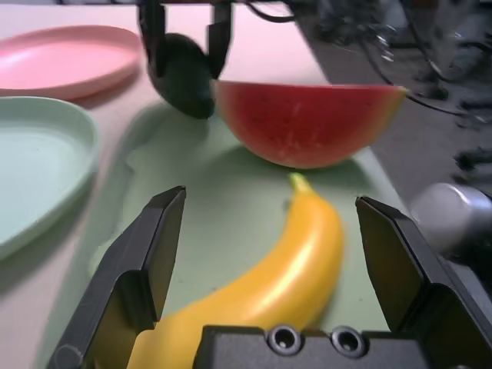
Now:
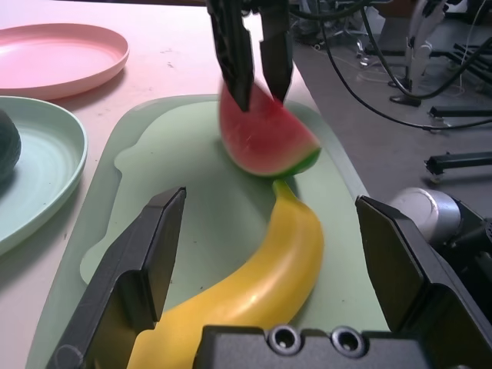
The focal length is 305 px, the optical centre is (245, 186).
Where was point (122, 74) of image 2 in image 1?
[138, 72]
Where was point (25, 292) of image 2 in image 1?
[35, 291]
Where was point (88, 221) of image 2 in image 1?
[99, 219]
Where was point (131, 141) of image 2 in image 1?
[144, 138]
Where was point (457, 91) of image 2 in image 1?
[488, 83]
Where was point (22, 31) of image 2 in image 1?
[42, 34]
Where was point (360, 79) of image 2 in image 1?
[384, 74]
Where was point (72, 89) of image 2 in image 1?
[87, 88]
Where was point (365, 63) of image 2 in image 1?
[388, 57]
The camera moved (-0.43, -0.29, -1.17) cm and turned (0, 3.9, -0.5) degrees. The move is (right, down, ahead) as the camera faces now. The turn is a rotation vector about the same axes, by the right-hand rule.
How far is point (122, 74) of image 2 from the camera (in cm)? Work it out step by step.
In image 1: (138, 72)
Lens distortion: small
Without the rotation = (138, 72) rotated by (0, -3.9, 0.5) degrees = (115, 68)
Disparity in x = 115 − 122 = -7 px, too small to triangulate
Depth ≈ 37.9 cm
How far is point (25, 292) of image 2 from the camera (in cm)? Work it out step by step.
In image 1: (35, 291)
Lens distortion: small
Without the rotation = (35, 291) rotated by (0, -3.9, 0.5) degrees = (2, 294)
Disparity in x = 2 − 25 = -23 px
Pixels from centre = 2 − 245 = -243 px
Depth = (focal length × move right − pixels from centre × move ahead) ÷ disparity = (305 × (-0.43) − (-243) × (-1.17)) ÷ (-23) = (-131.15 − 284.31) ÷ (-23) = -415.46 ÷ (-23) = 18.1 cm
